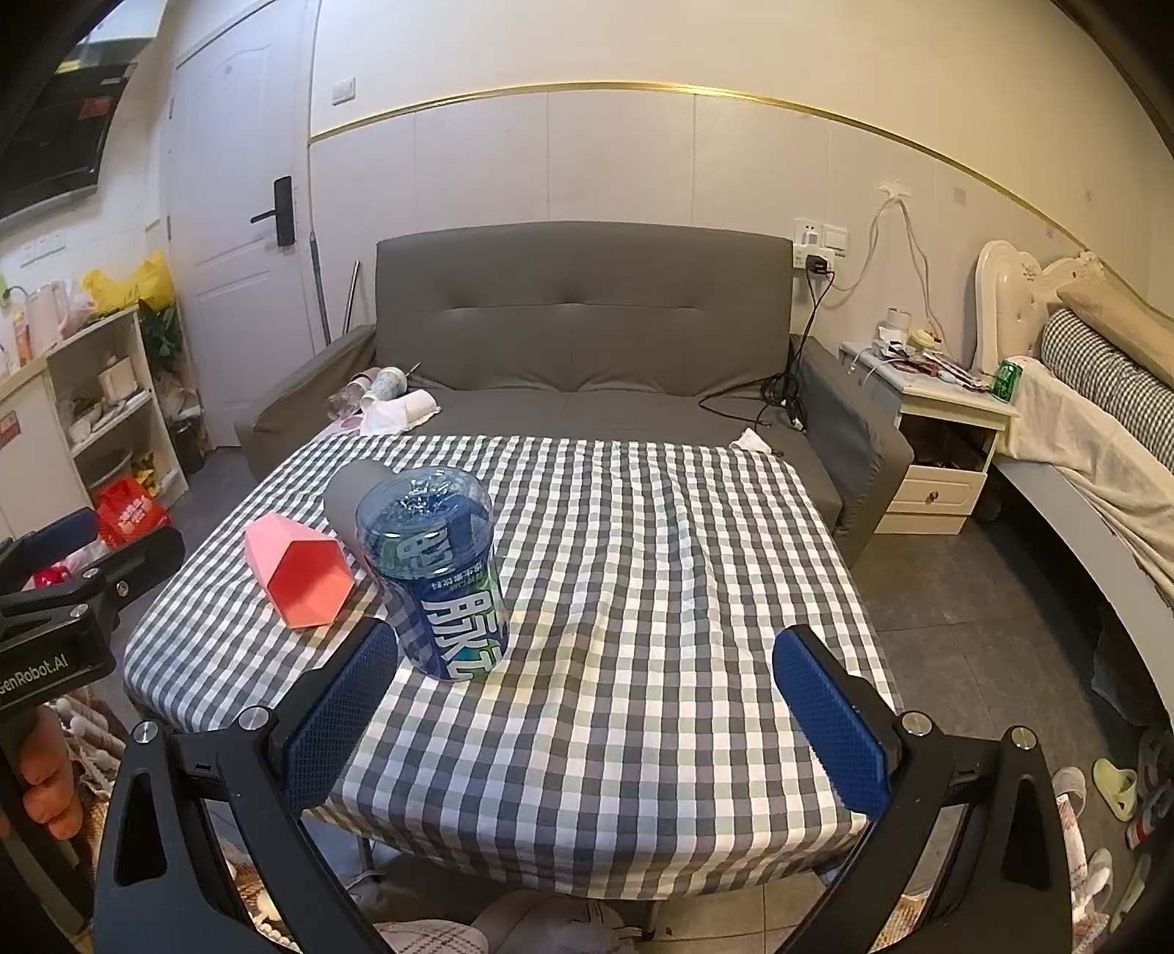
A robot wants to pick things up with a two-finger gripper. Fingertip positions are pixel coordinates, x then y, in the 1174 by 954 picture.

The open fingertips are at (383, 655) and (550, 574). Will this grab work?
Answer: No

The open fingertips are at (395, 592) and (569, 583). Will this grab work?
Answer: No

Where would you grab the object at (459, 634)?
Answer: [[351, 570], [511, 528]]

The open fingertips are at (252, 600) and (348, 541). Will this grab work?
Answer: Yes

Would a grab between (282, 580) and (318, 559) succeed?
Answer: No

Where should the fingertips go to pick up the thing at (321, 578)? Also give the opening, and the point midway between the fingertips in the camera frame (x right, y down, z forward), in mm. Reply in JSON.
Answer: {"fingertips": [[244, 569], [349, 548]], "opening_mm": 90, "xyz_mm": [-208, 47, 271]}

